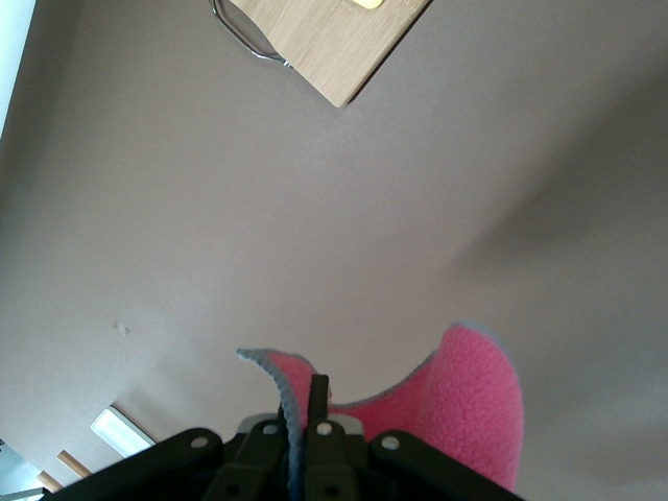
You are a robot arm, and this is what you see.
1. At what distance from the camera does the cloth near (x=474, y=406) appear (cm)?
roughly 14.9 cm
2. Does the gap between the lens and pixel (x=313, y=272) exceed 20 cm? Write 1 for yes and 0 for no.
1
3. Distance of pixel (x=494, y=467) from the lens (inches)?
roughly 5.4 in
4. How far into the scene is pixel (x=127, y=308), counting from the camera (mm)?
roughly 613 mm
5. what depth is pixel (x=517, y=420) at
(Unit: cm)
roughly 15.2 cm
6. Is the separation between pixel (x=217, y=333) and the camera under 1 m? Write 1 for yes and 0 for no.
1
